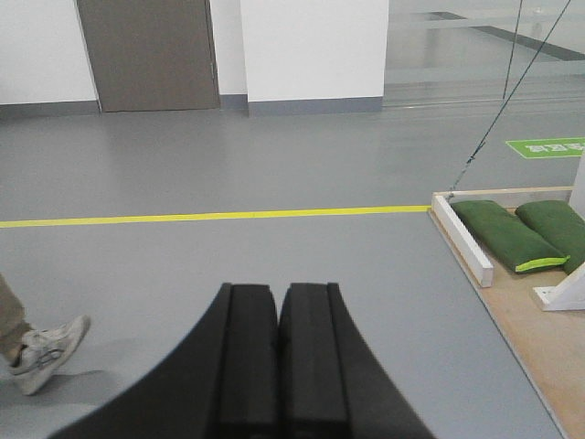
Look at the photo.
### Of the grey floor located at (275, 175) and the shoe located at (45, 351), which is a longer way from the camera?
grey floor

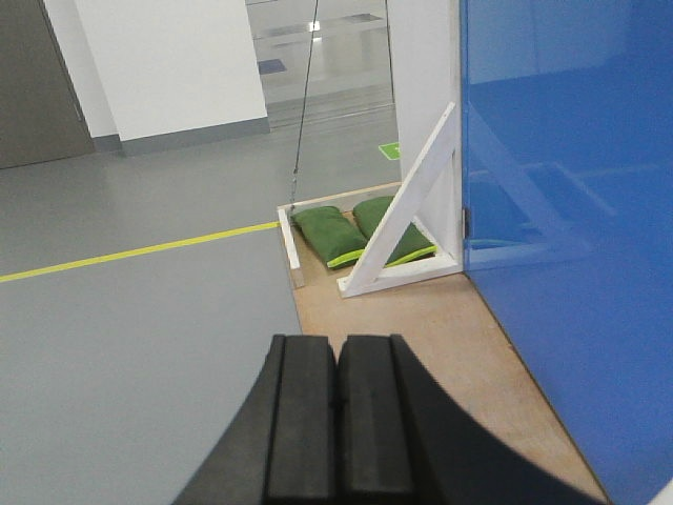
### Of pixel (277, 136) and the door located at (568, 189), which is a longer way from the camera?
pixel (277, 136)

